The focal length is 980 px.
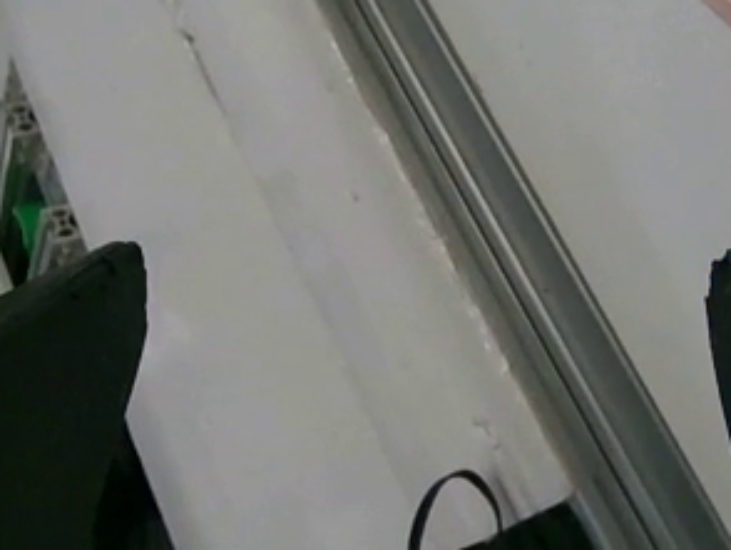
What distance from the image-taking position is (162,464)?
895mm

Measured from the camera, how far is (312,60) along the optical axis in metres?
0.48

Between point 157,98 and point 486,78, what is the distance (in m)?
0.36

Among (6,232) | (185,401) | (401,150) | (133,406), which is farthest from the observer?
(6,232)

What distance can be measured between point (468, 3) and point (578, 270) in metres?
0.12

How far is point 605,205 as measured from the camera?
35.1 centimetres

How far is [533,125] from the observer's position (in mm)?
370

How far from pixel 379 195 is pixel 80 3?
42.2 cm

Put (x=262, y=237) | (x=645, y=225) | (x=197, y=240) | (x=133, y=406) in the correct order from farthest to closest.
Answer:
(x=133, y=406) → (x=197, y=240) → (x=262, y=237) → (x=645, y=225)

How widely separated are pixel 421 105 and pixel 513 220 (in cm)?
7.2

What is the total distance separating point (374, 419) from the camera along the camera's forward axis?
1.774 feet

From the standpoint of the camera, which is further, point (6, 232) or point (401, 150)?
point (6, 232)

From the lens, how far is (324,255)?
0.54 meters

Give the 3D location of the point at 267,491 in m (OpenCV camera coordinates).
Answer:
(-0.066, 0.147, 0.708)

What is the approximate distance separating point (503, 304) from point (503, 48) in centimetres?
11.4

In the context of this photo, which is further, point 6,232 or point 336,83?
point 6,232

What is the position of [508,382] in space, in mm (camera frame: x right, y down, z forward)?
(61, 45, 422)

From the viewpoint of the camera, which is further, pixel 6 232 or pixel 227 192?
pixel 6 232

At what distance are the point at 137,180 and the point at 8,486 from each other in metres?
0.67

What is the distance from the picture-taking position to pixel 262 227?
1.972 ft

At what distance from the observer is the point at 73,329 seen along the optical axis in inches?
5.02

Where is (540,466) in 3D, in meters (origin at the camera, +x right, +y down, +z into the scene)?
(0.074, 0.080, 0.419)

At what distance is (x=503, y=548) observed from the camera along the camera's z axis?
1.487 ft
